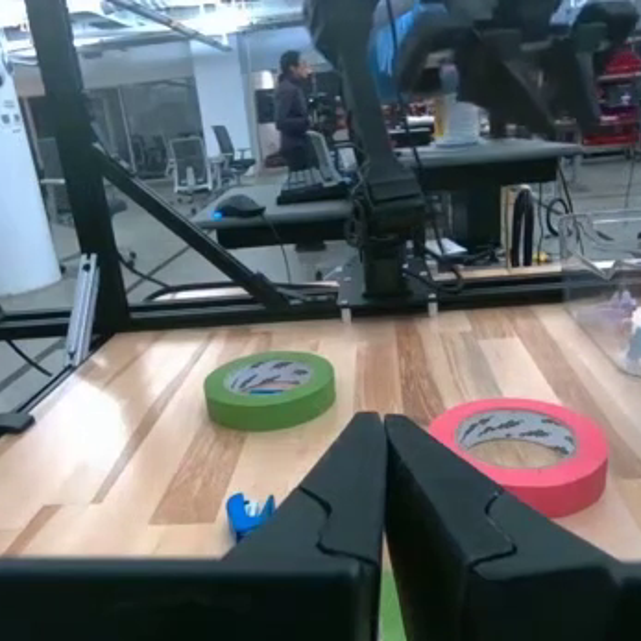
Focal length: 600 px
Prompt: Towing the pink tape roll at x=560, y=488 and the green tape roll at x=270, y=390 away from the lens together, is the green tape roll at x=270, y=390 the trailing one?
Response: no

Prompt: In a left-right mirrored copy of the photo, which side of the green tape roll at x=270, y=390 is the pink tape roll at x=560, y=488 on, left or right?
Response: left

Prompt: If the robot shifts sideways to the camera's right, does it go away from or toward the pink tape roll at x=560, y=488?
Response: toward

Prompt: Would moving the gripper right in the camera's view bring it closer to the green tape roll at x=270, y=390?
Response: no

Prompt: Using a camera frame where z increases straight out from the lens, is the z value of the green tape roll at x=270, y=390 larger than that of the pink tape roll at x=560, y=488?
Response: yes

